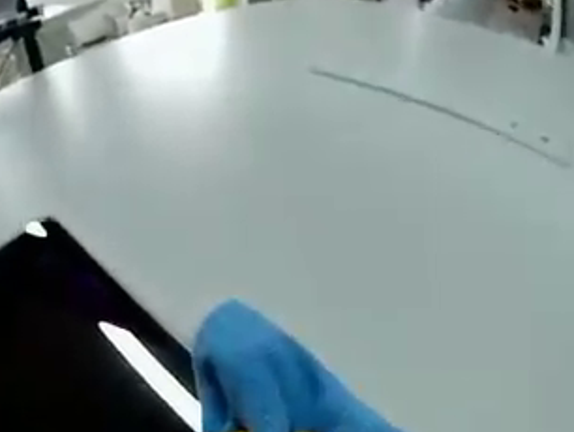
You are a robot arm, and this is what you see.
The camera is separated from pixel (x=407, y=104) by 359 millimeters.
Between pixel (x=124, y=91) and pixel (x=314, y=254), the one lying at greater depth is pixel (x=124, y=91).
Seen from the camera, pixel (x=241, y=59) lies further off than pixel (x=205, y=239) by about 264 millimeters.
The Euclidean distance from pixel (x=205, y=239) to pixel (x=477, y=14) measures 2271 millimeters.
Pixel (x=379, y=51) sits 503 millimeters from the camera.
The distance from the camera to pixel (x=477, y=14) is 1823 millimeters.
